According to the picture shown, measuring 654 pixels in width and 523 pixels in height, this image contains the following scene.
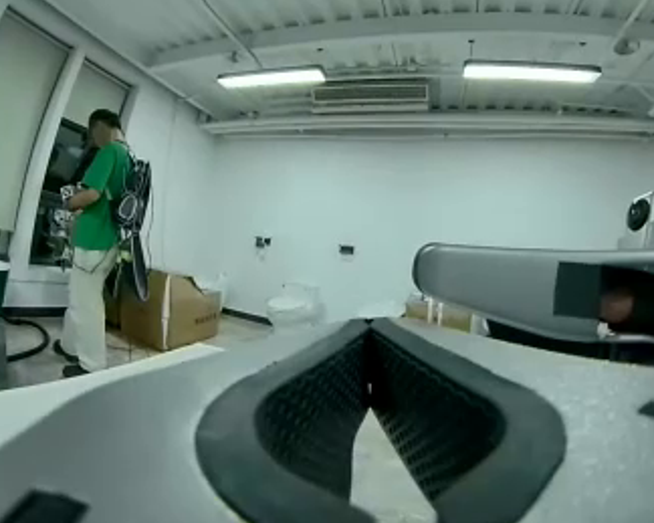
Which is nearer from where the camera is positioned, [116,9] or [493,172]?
[116,9]

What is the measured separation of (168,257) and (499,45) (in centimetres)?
457.7

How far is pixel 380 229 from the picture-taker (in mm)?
3637

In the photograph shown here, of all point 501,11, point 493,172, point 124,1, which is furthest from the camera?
point 493,172

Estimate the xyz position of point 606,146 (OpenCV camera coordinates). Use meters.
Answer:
(3.456, -1.194, 2.665)

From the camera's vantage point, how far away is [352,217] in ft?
12.25

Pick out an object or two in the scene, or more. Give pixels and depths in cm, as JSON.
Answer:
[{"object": "cardboard box", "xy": [168, 309], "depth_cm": 258.9}]

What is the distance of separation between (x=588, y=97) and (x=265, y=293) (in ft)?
15.41

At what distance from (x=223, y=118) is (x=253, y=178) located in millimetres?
1100

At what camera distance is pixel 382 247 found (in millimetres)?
3643

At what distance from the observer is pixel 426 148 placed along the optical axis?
340.8 cm

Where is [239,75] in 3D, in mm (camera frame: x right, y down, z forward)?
(-924, -1776, 2590)

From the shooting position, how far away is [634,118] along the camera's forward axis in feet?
7.45

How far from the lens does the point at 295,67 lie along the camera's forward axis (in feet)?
7.88

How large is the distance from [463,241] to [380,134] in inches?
66.55

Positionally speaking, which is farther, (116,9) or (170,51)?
(170,51)

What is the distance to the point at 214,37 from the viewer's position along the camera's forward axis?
2.40 m

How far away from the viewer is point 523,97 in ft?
8.96
